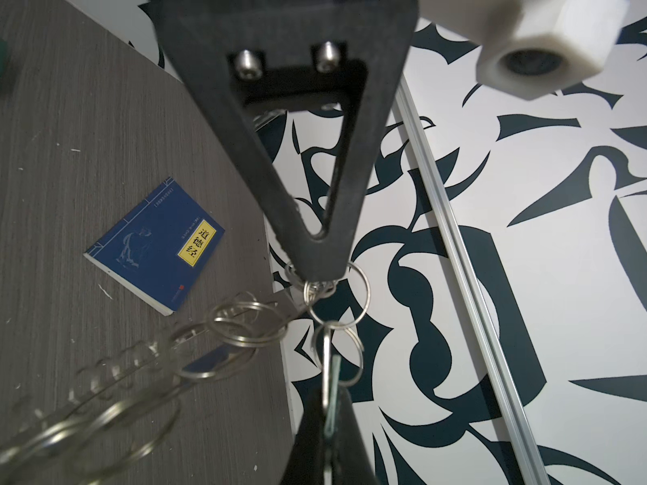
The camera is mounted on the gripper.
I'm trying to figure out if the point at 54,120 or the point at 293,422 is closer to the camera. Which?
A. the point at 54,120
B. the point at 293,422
A. the point at 54,120
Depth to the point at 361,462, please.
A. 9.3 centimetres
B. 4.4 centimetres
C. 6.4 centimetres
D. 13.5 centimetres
C. 6.4 centimetres
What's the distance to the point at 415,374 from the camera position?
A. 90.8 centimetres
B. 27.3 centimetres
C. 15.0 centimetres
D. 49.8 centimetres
D. 49.8 centimetres
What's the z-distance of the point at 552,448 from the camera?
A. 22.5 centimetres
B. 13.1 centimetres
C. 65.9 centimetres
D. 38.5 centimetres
D. 38.5 centimetres
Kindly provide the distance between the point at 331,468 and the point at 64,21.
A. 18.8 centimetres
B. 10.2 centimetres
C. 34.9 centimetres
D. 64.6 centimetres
D. 64.6 centimetres
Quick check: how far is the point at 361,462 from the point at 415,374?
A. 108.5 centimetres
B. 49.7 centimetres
B. 49.7 centimetres
